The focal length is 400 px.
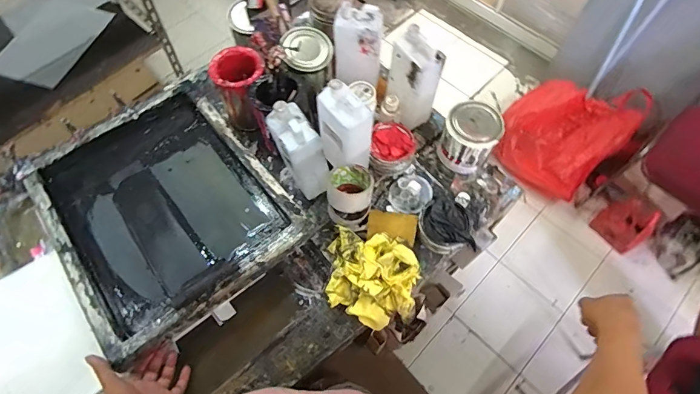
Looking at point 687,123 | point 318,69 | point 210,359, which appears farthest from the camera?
point 687,123

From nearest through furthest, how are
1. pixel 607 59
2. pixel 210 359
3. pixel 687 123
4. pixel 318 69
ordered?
pixel 210 359 < pixel 318 69 < pixel 687 123 < pixel 607 59

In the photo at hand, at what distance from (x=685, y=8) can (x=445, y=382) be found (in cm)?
160.4

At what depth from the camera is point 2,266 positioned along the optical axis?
824mm

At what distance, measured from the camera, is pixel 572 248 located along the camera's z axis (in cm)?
165.0

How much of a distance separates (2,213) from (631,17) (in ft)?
6.896

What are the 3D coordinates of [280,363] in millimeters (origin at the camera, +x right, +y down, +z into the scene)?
(-124, 298, 711)

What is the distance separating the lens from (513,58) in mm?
2092

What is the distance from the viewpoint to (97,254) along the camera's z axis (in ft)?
2.600

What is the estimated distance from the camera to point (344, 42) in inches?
32.82

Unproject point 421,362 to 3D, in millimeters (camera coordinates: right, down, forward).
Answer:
(262, 604, 1457)

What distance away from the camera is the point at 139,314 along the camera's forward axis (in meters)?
0.728

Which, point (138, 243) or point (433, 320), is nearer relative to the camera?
point (138, 243)

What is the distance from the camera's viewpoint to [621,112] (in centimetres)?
171.0

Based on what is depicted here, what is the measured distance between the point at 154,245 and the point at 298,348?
1.179ft

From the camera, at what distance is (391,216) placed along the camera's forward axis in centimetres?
78.1

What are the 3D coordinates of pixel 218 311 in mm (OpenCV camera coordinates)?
(-249, 215, 752)

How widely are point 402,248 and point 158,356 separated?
46.8 centimetres

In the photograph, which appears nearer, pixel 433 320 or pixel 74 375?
pixel 74 375

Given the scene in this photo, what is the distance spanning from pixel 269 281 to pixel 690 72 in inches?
70.07

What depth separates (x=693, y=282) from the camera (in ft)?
5.017

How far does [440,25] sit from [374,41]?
5.310 ft

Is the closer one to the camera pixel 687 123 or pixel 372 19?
pixel 372 19
